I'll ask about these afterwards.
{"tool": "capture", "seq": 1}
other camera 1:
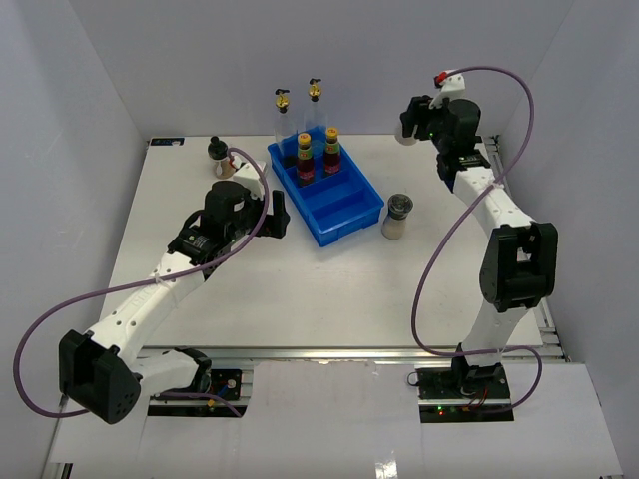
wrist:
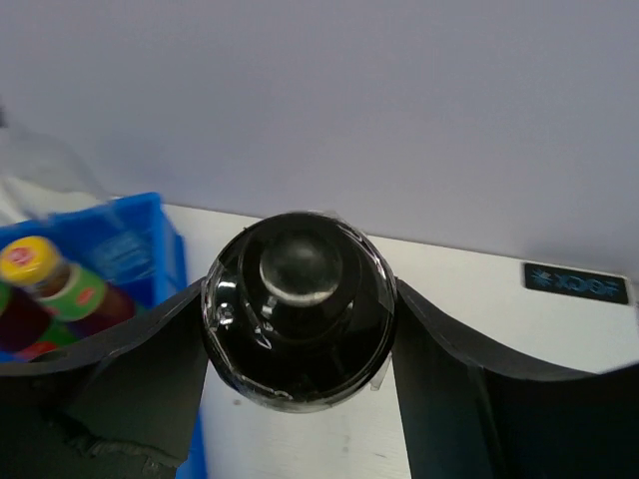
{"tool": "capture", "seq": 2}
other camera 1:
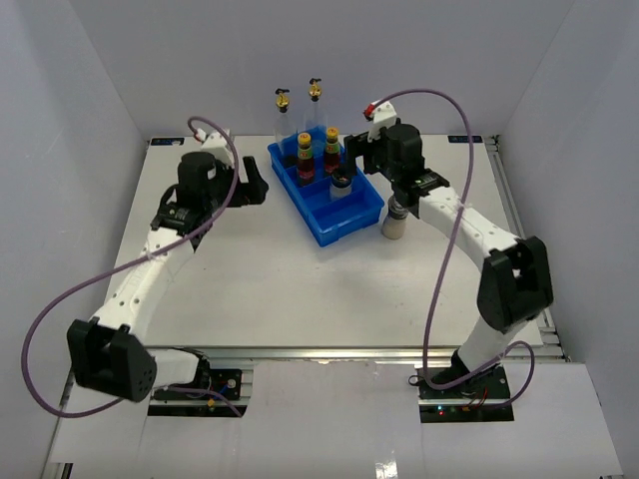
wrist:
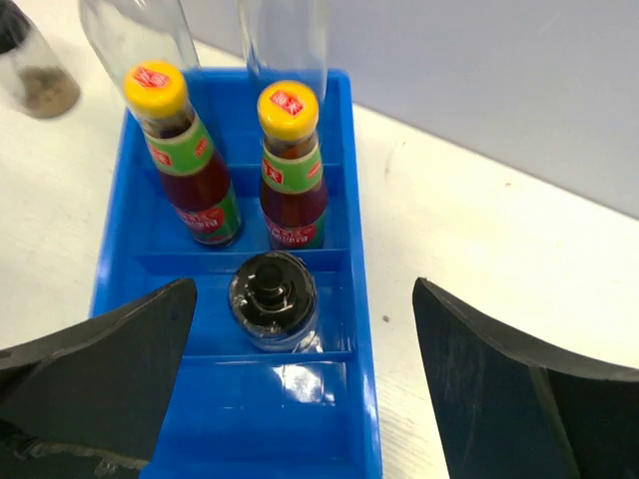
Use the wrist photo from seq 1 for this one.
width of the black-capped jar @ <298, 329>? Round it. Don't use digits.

Six centimetres.

